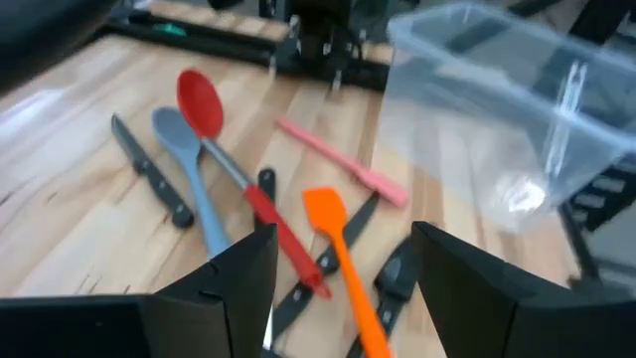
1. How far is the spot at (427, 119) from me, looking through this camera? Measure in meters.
0.362 meters
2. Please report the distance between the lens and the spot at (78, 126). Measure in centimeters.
39.4 centimeters
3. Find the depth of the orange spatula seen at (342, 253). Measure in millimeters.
298 millimeters
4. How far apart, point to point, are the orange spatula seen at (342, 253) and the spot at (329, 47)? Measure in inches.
14.1 inches
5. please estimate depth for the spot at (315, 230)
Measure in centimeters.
32.9 centimeters
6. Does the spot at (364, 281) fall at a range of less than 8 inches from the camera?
nope
